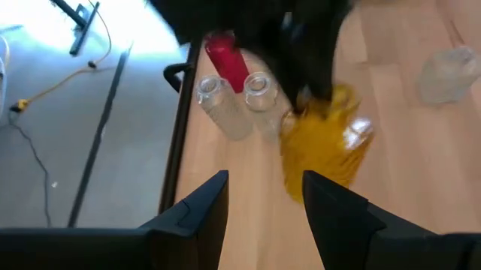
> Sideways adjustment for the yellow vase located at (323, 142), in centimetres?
right by 4.6
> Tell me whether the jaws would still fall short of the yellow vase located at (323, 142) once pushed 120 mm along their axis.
Nope.
